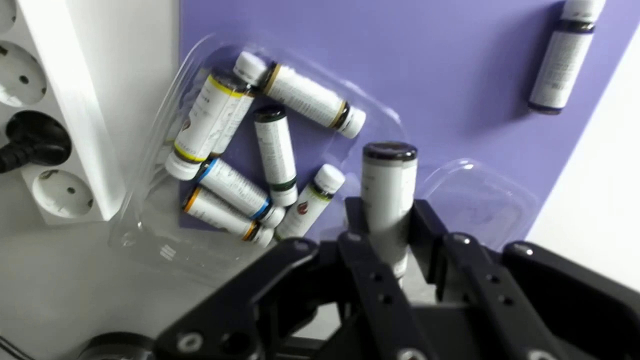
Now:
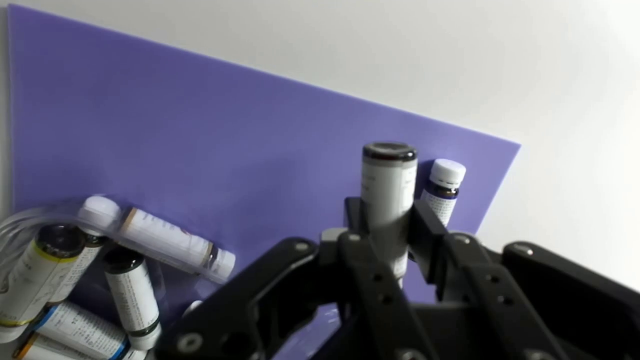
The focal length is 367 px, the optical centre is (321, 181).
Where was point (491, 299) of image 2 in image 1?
on the gripper
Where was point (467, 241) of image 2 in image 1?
on the gripper
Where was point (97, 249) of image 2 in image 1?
[250, 99]
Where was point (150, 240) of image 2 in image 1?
[295, 88]
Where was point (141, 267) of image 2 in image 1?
[285, 120]
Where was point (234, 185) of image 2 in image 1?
[364, 39]
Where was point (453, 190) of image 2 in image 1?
[589, 24]
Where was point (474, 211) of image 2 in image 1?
[606, 62]
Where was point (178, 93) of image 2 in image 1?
out of view
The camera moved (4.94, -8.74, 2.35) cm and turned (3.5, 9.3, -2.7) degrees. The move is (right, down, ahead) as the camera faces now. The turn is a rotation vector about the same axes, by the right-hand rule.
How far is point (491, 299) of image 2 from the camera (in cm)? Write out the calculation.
Match in image 1: it moves with the camera, so can't triangulate
Depth ≈ 9.0 cm
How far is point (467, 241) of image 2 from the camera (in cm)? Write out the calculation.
Match in image 1: it moves with the camera, so can't triangulate
Depth ≈ 12.7 cm
